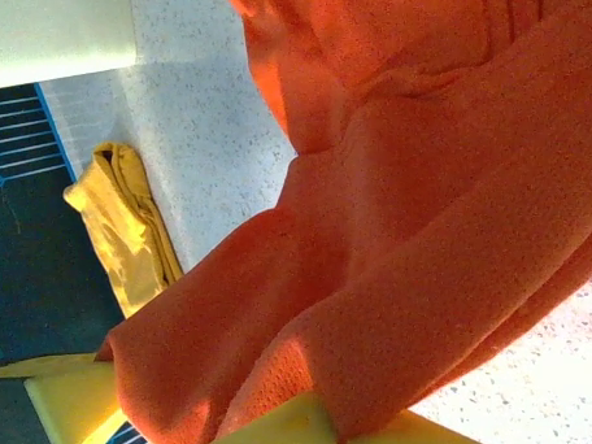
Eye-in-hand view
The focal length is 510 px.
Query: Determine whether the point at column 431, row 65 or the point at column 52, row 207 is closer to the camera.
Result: Closer: the point at column 431, row 65
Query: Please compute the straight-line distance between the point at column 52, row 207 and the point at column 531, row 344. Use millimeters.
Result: It's about 768 mm.
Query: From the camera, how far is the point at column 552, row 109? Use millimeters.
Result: The camera is 158 mm from the point at column 552, row 109.
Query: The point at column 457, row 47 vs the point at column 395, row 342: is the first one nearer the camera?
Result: nope
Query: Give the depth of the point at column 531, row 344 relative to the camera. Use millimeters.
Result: Looks like 217 mm.
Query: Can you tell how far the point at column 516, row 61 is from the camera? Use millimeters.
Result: I'd estimate 167 mm.
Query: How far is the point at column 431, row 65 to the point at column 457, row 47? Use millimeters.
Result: Approximately 12 mm.
